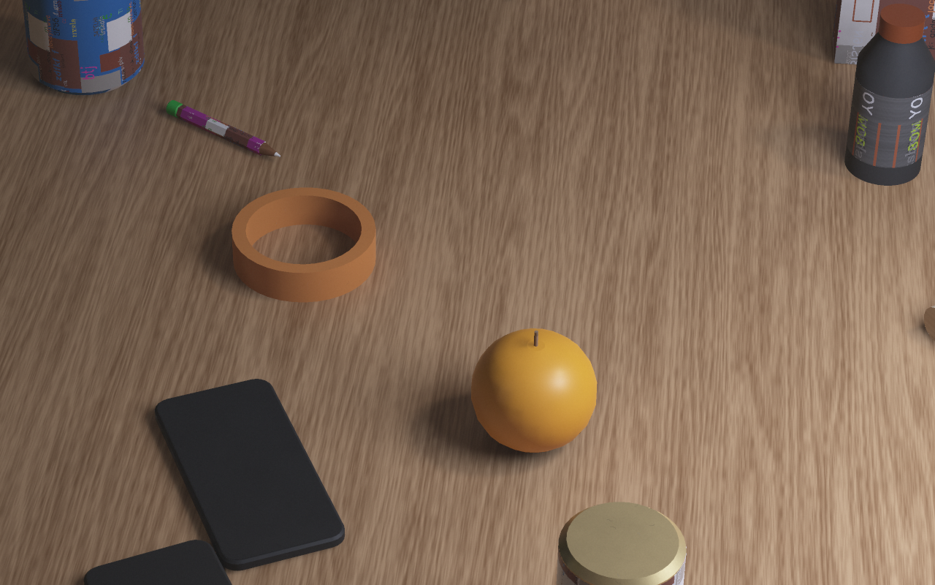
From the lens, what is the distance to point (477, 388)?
1568 millimetres

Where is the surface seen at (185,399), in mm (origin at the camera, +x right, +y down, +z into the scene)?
(-173, 66, 1614)

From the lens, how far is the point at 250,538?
1.52 meters

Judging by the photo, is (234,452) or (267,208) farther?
(267,208)

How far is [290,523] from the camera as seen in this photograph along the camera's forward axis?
152.8 centimetres

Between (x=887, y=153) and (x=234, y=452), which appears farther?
(x=887, y=153)

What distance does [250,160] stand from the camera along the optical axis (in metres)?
1.83

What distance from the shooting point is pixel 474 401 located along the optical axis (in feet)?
5.17

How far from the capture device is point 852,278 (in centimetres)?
173.5

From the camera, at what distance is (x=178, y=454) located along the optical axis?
1574 mm

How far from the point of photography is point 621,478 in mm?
1576

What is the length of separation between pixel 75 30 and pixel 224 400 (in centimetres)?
36.7

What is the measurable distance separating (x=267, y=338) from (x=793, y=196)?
38.7cm

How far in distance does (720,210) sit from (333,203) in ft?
0.87

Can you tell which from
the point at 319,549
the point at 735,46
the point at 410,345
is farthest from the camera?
the point at 735,46

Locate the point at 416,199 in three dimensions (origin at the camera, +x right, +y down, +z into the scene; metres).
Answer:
(-0.035, -0.064, 1.798)

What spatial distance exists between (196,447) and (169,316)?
0.455ft
